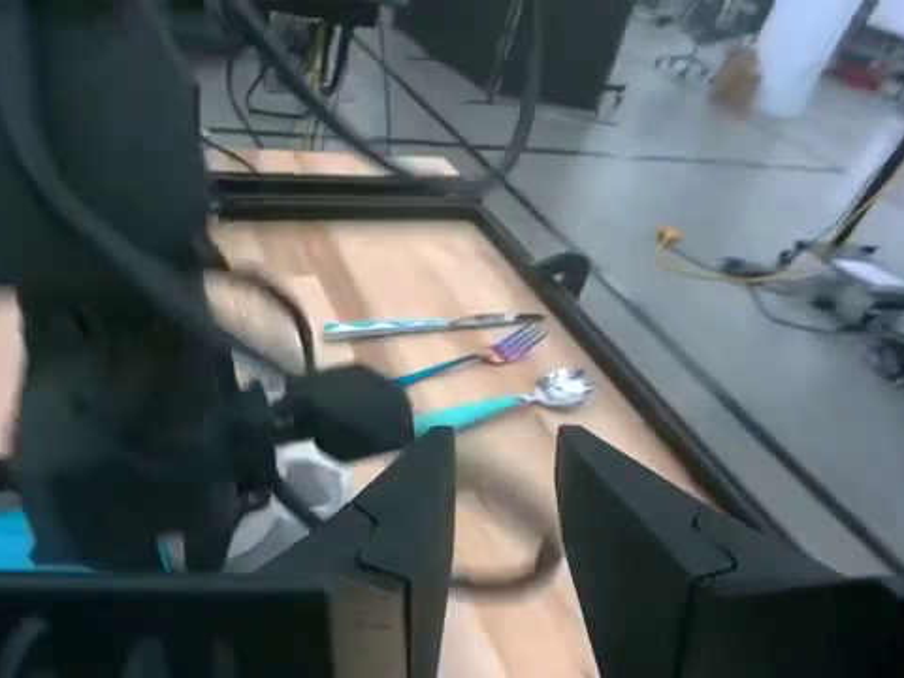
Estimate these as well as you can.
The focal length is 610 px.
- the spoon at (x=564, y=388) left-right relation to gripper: right
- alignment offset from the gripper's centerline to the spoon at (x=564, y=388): right 9.0 cm / down 16.5 cm
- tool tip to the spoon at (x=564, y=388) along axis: 38.3 cm
